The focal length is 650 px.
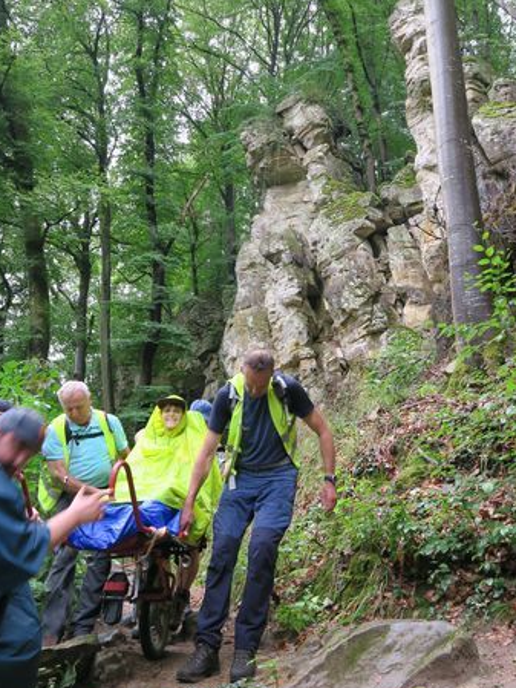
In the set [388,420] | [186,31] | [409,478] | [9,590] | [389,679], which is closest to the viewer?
[9,590]

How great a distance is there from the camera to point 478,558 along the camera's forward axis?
14.4 ft

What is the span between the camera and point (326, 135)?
18283 mm

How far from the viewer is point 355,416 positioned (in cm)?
982

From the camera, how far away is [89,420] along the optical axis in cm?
545

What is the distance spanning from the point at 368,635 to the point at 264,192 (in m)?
16.4

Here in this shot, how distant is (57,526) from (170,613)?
2.87 m

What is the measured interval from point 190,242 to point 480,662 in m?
19.4

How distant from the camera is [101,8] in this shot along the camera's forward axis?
1885 cm

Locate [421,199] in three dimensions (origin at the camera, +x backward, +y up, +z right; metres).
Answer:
(-14.97, 3.36, 3.82)

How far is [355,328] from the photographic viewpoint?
14629 mm

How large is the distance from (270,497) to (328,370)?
10.5 metres

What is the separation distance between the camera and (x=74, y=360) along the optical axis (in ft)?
70.9

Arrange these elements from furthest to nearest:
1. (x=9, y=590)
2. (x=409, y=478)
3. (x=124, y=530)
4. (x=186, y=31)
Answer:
(x=186, y=31), (x=409, y=478), (x=124, y=530), (x=9, y=590)

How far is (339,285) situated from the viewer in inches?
598

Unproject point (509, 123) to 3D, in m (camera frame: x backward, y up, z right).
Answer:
(-10.54, 3.64, 4.15)

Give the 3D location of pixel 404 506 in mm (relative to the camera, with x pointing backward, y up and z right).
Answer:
(-4960, -1224, 1112)

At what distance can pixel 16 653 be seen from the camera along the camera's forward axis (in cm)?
243

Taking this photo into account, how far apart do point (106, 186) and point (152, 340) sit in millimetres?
4754

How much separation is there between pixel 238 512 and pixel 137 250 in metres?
16.6

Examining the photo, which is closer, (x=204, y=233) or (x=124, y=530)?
(x=124, y=530)

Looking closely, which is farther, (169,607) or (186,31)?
(186,31)
